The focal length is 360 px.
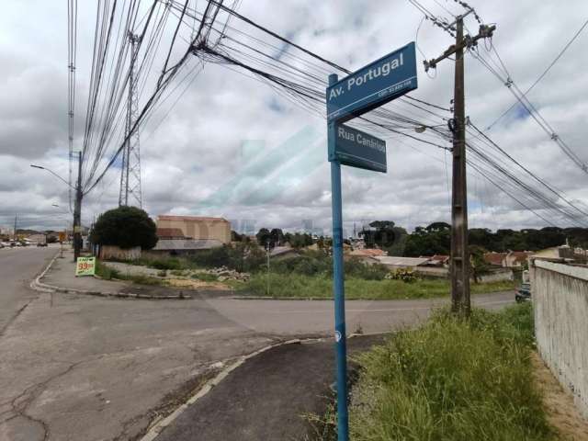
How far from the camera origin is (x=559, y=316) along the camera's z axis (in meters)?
5.57

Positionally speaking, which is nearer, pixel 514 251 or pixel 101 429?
pixel 101 429

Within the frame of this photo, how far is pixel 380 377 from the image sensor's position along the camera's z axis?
14.8 ft

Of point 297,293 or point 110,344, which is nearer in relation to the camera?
point 110,344

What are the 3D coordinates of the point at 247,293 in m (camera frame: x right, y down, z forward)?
(-2.15, 3.38, 16.73)

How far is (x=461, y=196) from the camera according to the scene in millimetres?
8359

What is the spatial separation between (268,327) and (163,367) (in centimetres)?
380

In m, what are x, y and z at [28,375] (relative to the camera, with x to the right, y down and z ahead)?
(-4.08, 2.37, 5.54)

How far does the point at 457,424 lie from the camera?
121 inches

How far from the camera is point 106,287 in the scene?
15.9 m

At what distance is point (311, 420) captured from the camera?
382 cm

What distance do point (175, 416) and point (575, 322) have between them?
17.0 feet

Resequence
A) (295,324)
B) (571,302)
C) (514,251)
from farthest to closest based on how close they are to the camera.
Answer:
(514,251) → (295,324) → (571,302)

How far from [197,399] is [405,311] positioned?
10959 mm

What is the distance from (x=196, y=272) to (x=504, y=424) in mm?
23395

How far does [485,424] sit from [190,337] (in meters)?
6.23

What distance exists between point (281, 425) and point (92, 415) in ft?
7.50

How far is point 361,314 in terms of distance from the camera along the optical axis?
506 inches

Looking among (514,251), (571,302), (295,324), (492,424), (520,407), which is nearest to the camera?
(492,424)

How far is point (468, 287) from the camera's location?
8.11m

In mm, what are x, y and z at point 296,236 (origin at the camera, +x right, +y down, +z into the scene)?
(450, 3148, 70750)

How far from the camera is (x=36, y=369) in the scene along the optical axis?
5.79 meters

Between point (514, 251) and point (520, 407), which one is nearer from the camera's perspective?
point (520, 407)
